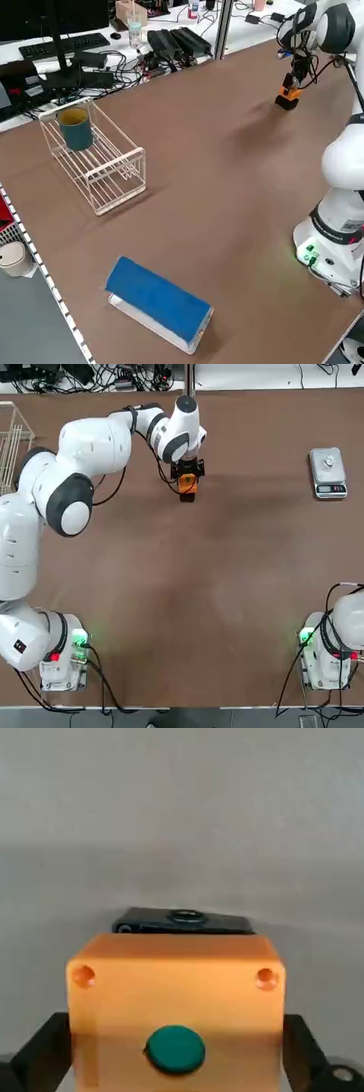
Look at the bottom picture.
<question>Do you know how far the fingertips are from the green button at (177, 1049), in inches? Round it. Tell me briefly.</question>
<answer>The green button at (177, 1049) sits 1 inch from the gripper's fingertips.</answer>
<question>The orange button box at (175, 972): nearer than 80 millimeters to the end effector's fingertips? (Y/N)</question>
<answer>Y</answer>
